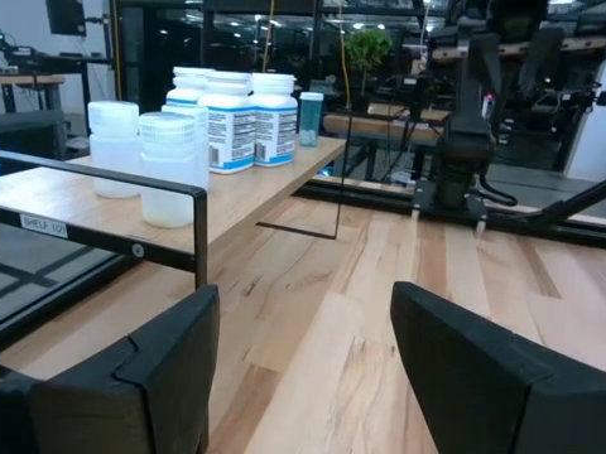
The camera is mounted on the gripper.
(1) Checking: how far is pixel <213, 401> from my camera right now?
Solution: 30.2 cm
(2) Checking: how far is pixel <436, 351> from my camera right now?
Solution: 8.5 cm
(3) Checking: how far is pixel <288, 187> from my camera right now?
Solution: 34.6 cm
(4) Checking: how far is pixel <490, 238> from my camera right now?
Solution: 68.1 cm
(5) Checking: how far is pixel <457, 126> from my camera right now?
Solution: 67.4 cm
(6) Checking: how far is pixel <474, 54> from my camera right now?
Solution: 49.5 cm
